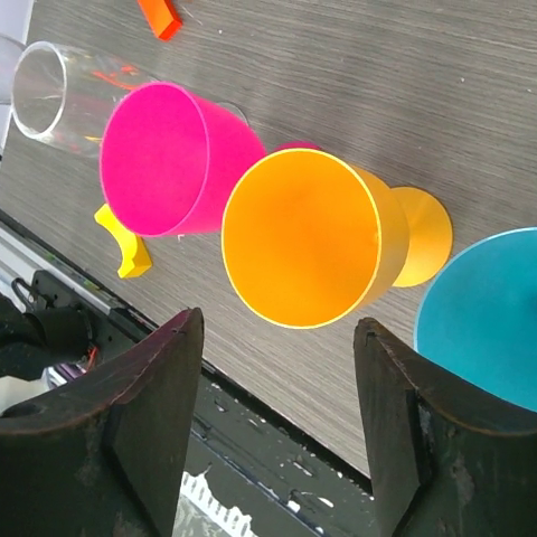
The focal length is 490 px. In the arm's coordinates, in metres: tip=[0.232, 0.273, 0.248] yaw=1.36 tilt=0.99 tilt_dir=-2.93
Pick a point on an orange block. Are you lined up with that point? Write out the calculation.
Orange block: at (159, 22)
Going straight down, the gripper lands at: (377, 305)
Error right in the image ≈ -0.265 m
Error up in the image ≈ 0.248 m
Image right, in the arm's axes = (cos(yaw), sin(yaw)) = (cos(1.36), sin(1.36)) = (0.209, 0.978)
Image up, in the arm's axes = (-sin(yaw), cos(yaw)) = (-0.978, 0.209)
Move = error right × image right + error up × image up = -0.265 × (0.209, 0.978) + 0.248 × (-0.978, 0.209) = (-0.298, -0.207) m
New position = tip + move = (0.232, 0.273) + (-0.298, -0.207) = (-0.066, 0.066) m
Distance to move = √((-0.298)² + (-0.207)²) = 0.363 m
Lined up (within 0.02 m)? 0.363 ≥ 0.02, so no
